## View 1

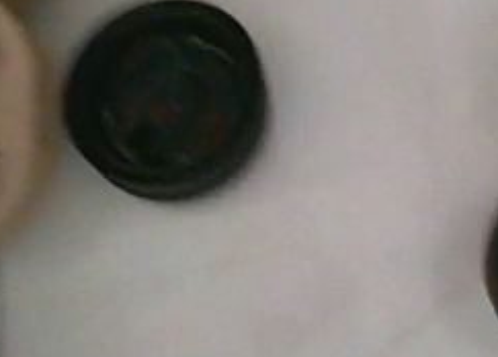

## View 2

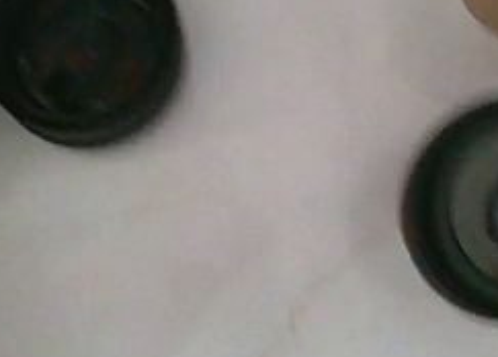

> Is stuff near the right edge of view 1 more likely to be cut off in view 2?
No
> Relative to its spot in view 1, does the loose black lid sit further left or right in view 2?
Left
